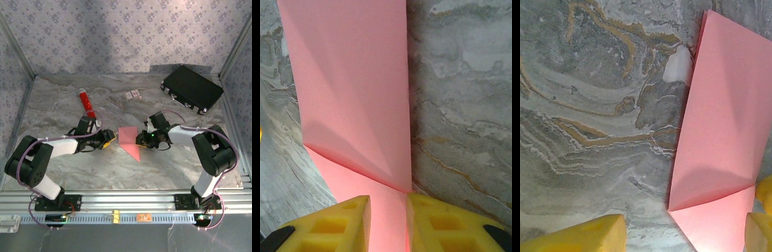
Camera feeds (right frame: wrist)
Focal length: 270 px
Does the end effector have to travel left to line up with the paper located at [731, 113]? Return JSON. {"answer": false}
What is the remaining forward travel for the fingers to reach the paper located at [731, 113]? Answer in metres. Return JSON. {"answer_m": 0.081}
